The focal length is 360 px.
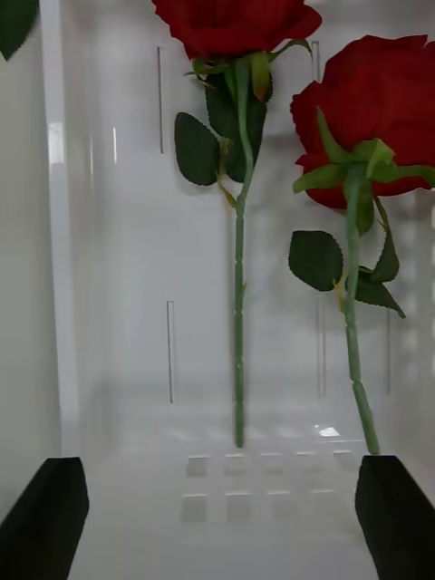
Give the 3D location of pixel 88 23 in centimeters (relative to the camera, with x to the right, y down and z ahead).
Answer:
(-8.6, -18.6, 24.4)

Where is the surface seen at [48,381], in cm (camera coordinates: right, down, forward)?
(-12.2, 6.7, 26.3)

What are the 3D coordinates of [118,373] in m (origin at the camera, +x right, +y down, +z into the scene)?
(-0.067, 0.059, 0.253)

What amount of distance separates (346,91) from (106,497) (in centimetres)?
26.1

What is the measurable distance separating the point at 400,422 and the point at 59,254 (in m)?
0.258

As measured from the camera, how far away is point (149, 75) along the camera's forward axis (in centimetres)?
24.5

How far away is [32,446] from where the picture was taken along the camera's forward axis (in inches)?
10.45

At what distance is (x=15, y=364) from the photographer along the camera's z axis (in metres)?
0.263

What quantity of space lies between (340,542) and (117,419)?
157 millimetres

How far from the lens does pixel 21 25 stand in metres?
0.250

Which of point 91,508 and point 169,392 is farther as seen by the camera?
point 169,392

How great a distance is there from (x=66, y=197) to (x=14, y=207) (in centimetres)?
6.8

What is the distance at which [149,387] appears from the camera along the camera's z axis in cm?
25.3

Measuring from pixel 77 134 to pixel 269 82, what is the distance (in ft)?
0.430

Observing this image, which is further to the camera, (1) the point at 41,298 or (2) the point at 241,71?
(1) the point at 41,298

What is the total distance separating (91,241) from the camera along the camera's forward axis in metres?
0.246

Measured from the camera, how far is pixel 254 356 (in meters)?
0.252

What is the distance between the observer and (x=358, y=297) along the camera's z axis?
8.27 inches

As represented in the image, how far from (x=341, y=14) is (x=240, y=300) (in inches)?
8.14

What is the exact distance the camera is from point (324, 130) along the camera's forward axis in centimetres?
18.7

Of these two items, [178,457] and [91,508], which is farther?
[178,457]
